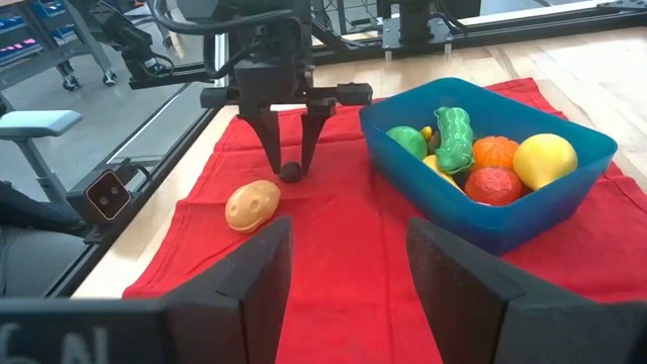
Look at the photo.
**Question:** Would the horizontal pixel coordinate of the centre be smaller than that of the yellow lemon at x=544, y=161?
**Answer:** Yes.

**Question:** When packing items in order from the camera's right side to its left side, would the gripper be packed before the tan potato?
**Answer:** Yes.

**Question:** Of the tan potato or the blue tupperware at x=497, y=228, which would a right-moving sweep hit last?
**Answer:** The blue tupperware.

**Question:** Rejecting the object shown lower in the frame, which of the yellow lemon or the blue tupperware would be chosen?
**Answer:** The yellow lemon.

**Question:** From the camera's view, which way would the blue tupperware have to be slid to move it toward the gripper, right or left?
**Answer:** Left.

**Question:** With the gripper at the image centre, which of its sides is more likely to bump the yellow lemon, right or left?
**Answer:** Right.

